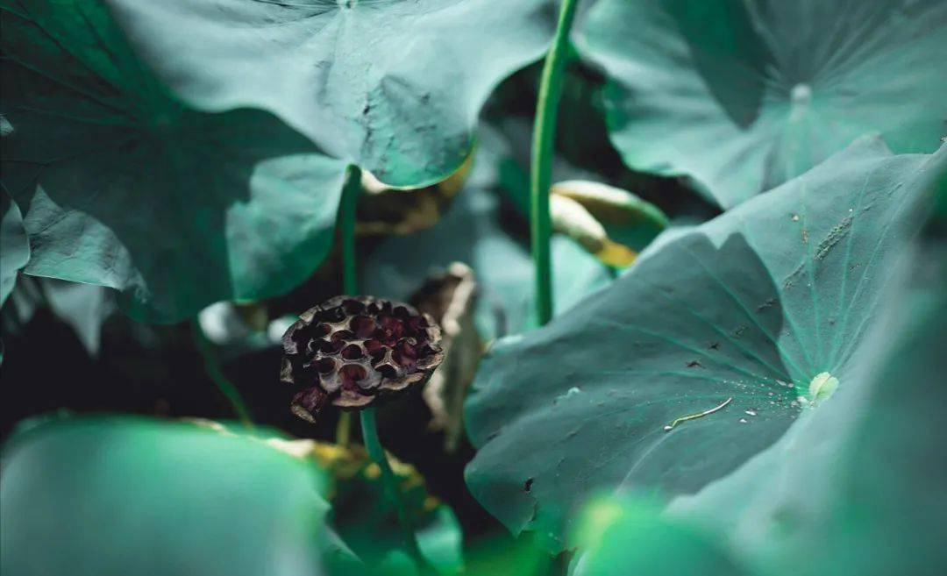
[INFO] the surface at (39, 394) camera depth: 951 millimetres
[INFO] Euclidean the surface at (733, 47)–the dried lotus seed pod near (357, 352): 441 millimetres
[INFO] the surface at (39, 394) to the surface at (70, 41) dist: 323 millimetres
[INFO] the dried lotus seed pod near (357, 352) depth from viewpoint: 669 millimetres
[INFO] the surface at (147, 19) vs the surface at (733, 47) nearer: the surface at (147, 19)
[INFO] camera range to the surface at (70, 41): 776 millimetres
